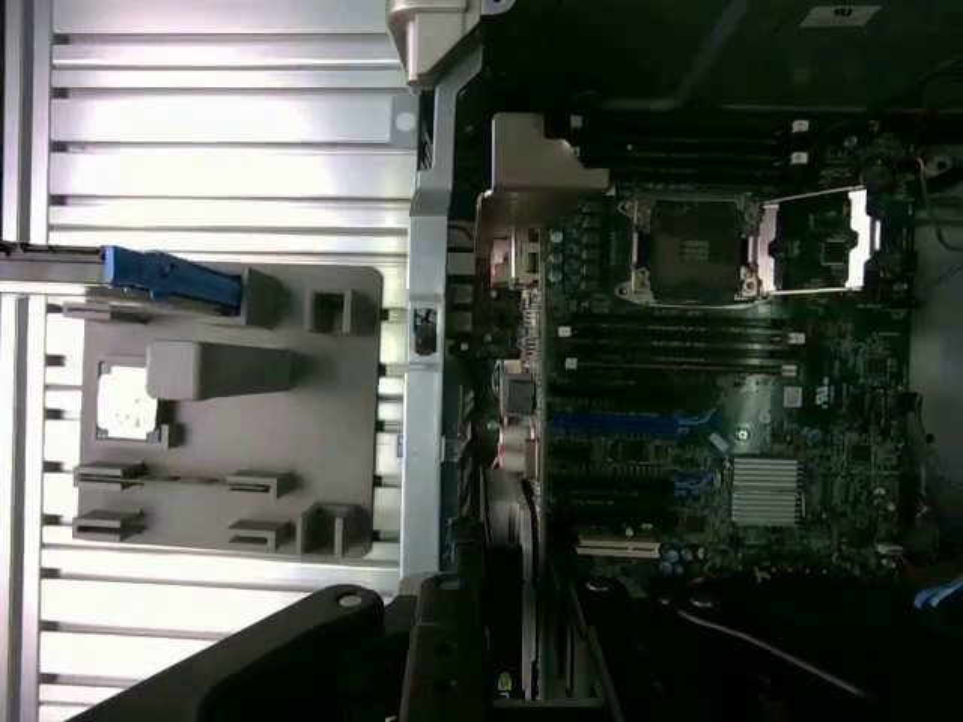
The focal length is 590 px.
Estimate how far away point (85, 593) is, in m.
0.44
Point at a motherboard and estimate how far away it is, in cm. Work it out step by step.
Location: (724, 327)
Opposite edges: (722, 188), (728, 572)
Apparent span = √((728 − 722)² + (572 − 188)²) = 384 px
Physical span ≈ 25.5 cm
Distance = focal length × physical span / apparent span = 590 × 25.5 / 384 = 39.2 cm
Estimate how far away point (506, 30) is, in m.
0.30
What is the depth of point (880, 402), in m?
0.39
